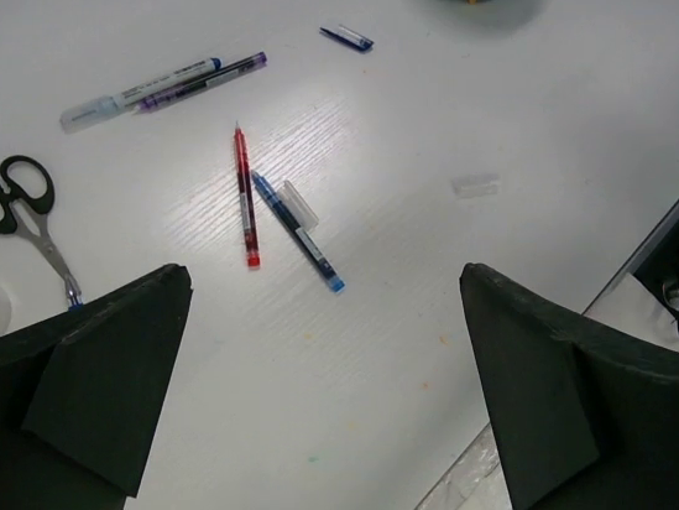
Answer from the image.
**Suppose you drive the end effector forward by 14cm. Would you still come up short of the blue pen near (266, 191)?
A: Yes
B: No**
A

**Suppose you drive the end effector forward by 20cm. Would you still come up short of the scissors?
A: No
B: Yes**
A

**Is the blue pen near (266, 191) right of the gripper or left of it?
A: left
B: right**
A

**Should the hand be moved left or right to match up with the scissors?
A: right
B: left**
B

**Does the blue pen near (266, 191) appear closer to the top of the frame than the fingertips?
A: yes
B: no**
A

